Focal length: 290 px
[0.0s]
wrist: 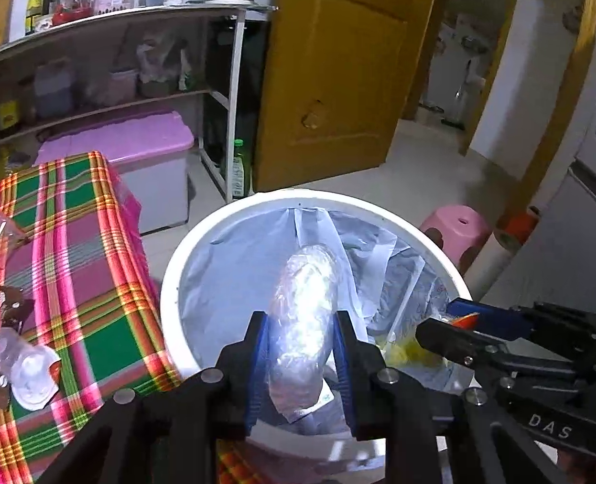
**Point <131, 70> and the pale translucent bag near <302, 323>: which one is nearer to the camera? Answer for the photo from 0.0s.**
The pale translucent bag near <302, 323>.

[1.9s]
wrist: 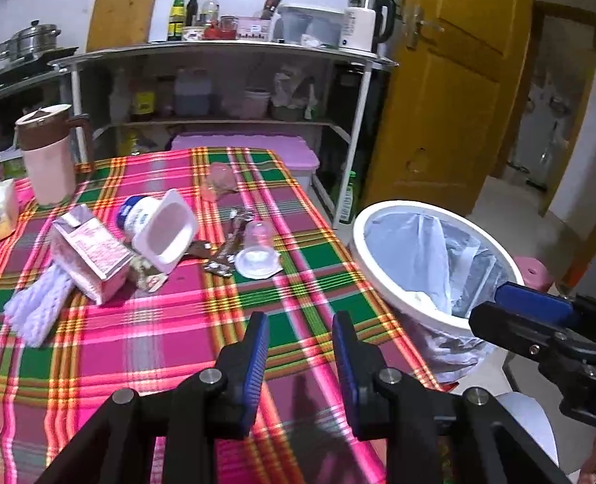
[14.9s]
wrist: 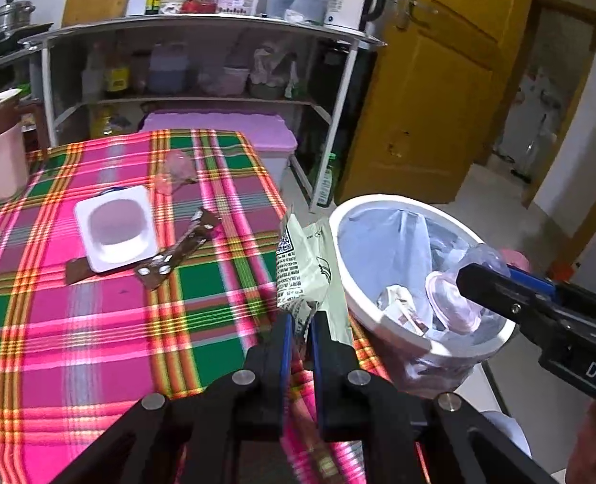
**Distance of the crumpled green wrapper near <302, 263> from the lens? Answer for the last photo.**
0.134m.

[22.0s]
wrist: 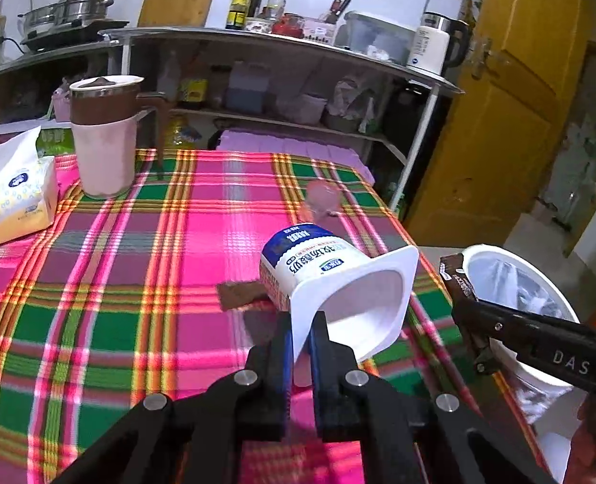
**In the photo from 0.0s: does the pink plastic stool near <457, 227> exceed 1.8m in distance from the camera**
No.

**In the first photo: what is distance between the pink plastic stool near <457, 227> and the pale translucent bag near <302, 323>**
1.023m.

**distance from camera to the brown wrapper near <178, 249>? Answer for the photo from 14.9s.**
0.232m.

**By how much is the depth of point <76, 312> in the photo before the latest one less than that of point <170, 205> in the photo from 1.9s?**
0.058m.

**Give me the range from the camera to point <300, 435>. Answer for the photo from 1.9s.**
0.160m.

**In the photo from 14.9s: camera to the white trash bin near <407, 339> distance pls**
0.211m.

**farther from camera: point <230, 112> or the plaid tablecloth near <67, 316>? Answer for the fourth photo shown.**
Point <230, 112>.

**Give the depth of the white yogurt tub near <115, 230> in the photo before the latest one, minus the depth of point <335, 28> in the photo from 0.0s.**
-0.642m.

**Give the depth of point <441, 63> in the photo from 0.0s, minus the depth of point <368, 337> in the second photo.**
2.121m.

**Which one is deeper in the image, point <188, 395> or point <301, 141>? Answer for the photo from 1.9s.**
Point <301, 141>.

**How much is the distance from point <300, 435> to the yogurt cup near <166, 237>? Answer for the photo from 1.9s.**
0.201m.

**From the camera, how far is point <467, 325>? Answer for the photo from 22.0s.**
0.157m.

